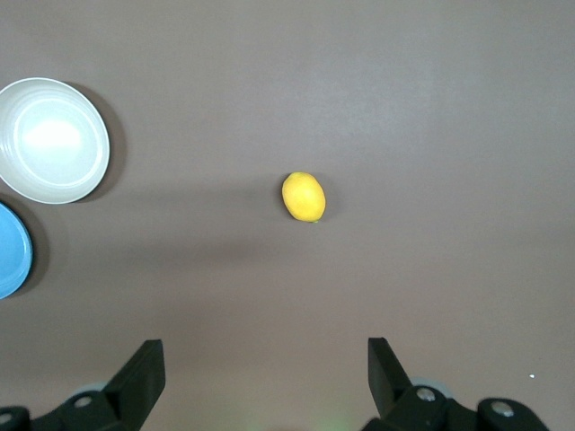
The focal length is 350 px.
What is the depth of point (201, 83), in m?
0.552
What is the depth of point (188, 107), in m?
0.560
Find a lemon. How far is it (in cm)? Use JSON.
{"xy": [302, 192], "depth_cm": 54.6}
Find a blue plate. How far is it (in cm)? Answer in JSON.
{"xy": [14, 238], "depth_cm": 59.2}
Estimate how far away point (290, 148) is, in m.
0.573
